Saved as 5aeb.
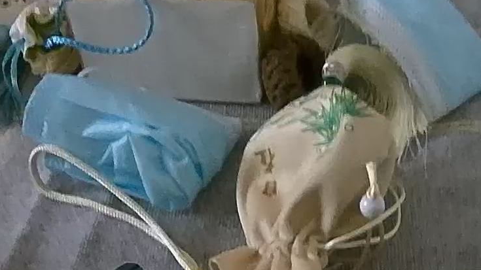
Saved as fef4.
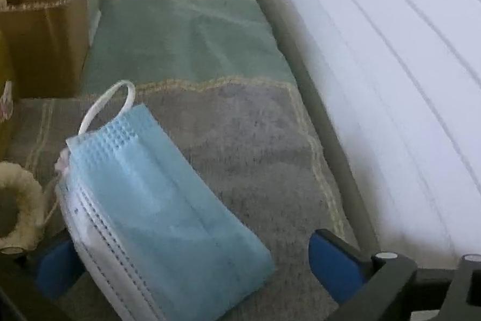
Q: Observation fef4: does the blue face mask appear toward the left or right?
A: left
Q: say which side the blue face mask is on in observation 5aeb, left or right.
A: left
